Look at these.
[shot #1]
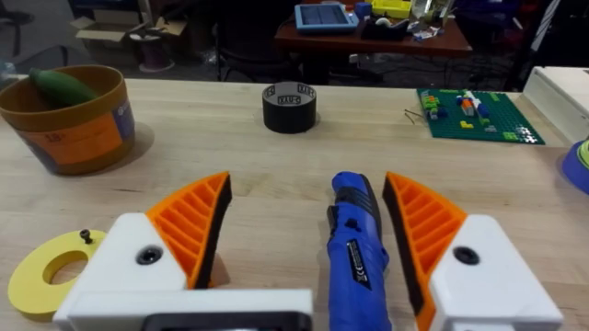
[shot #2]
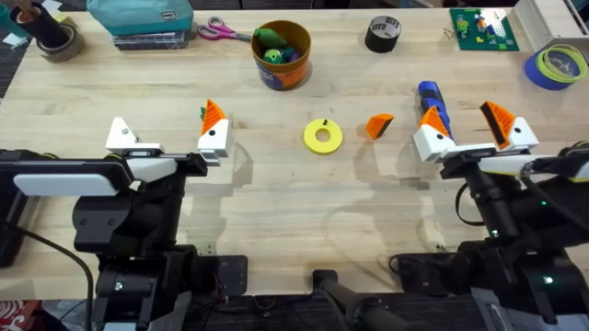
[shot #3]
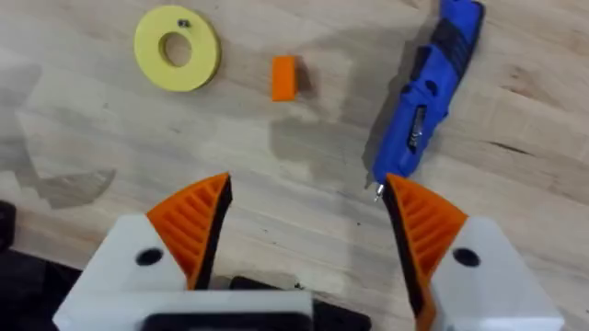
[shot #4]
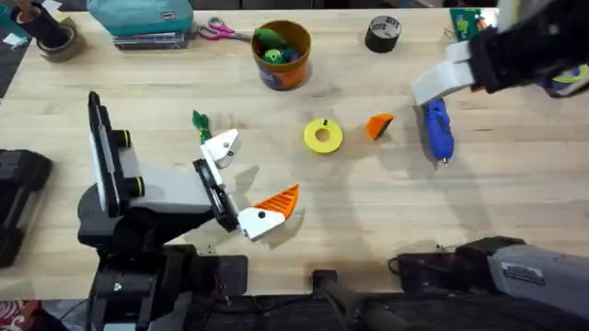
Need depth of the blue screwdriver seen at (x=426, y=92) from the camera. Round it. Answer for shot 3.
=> ~34 cm
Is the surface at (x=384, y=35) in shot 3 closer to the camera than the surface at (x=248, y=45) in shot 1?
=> yes
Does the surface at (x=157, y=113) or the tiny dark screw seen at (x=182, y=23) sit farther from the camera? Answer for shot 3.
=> the surface at (x=157, y=113)
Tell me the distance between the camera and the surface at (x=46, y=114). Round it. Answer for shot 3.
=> ~40 cm
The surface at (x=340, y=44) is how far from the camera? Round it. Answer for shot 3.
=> ~37 cm
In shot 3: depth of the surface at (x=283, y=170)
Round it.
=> ~42 cm
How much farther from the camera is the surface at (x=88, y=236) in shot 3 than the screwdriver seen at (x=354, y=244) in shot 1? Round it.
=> 15 cm
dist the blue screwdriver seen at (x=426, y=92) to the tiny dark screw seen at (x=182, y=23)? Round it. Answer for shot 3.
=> ~26 cm
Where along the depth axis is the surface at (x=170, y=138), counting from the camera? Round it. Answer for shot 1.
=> ~51 cm
